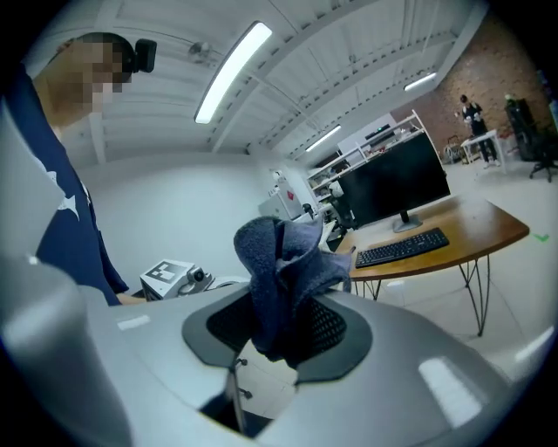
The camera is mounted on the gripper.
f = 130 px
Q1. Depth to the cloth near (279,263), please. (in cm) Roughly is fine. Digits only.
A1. 9

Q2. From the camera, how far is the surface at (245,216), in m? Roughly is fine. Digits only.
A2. 2.16

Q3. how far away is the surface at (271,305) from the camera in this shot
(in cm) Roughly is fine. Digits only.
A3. 8

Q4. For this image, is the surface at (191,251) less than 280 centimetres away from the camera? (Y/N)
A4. Y

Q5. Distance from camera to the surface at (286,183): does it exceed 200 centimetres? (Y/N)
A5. Y

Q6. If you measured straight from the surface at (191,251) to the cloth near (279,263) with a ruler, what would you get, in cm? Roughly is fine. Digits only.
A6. 176

